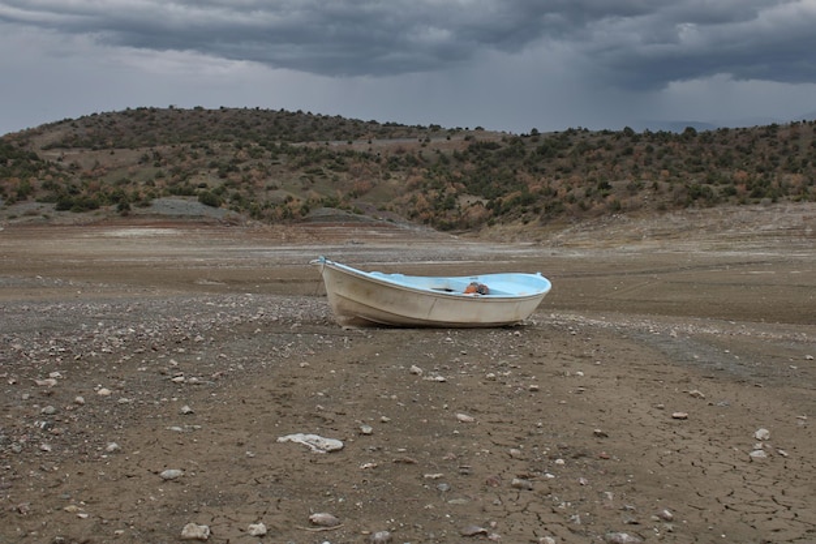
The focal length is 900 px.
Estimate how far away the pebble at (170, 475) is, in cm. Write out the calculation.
Edge pixels: (159, 475), (183, 473)
Physical size ≈ 17.8 cm
Size in pixels = √((183 - 159)² + (475 - 473)²) = 24 px
Depth = focal length × physical size / size in pixels = 900 × 17.8 / 24 = 667.5 cm
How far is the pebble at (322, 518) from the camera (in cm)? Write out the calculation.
Edge pixels: (308, 519), (339, 521)
Physical size ≈ 20.4 cm
Size in pixels = √((339 - 308)² + (521 - 519)²) = 31 px
Depth = focal length × physical size / size in pixels = 900 × 20.4 / 31 = 592.3 cm
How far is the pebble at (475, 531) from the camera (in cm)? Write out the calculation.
Edge pixels: (459, 532), (488, 532)
Physical size ≈ 18.6 cm
Size in pixels = 488 - 459 = 29 px
Depth = focal length × physical size / size in pixels = 900 × 18.6 / 29 = 577.2 cm
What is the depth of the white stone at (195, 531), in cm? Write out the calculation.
Edge pixels: (181, 530), (210, 533)
Physical size ≈ 17.8 cm
Size in pixels = √((210 - 181)² + (533 - 530)²) = 29 px
Depth = focal length × physical size / size in pixels = 900 × 17.8 / 29 = 552.4 cm
